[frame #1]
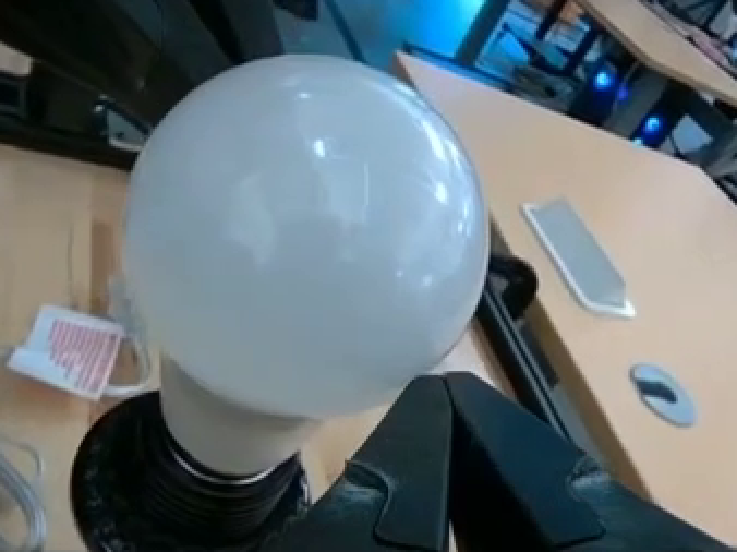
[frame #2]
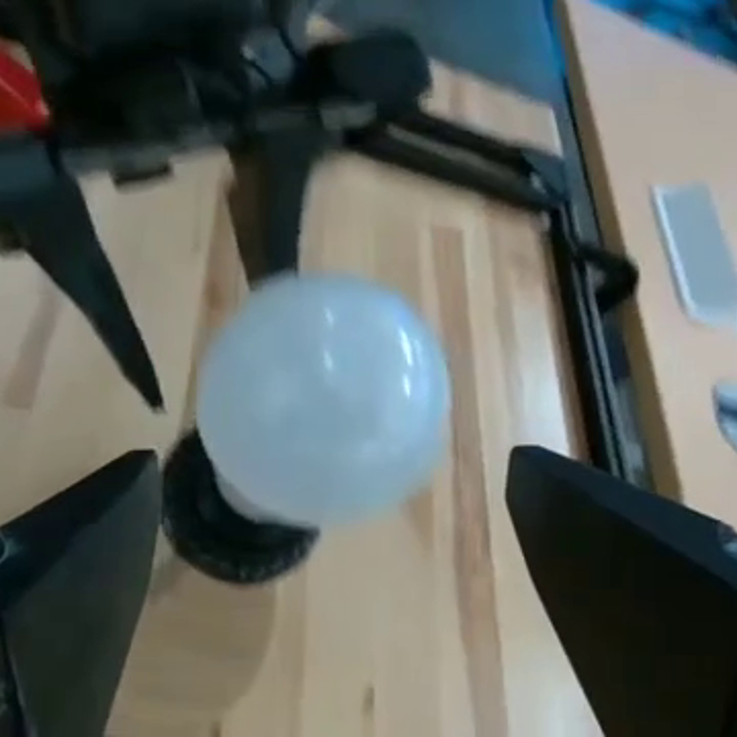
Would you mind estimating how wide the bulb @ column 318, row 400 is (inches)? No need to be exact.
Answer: 2 in
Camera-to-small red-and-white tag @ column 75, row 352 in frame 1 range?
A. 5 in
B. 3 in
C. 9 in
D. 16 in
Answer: D.
